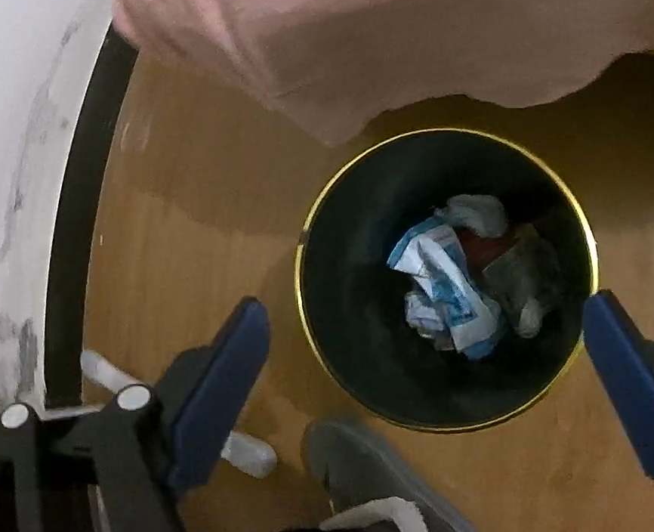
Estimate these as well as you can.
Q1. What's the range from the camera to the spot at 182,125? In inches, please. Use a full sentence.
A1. The distance between the lens and the spot at 182,125 is 33.8 inches.

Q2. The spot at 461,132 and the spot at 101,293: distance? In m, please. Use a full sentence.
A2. The actual distance between the spot at 461,132 and the spot at 101,293 is close to 0.871 metres.

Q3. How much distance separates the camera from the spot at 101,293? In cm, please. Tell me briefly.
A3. The spot at 101,293 sits 94.1 centimetres from the camera.

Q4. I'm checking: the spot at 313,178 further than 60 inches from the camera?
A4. no

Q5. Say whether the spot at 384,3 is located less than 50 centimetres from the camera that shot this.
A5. yes

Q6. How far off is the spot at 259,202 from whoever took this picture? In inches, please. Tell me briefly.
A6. The depth of the spot at 259,202 is 29.3 inches.

